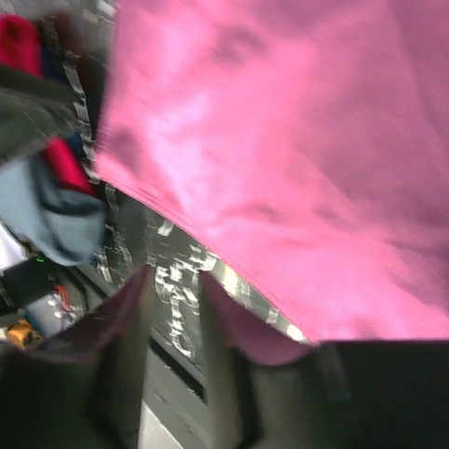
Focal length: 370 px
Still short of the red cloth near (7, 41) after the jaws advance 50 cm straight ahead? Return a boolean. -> False
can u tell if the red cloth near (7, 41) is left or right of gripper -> left
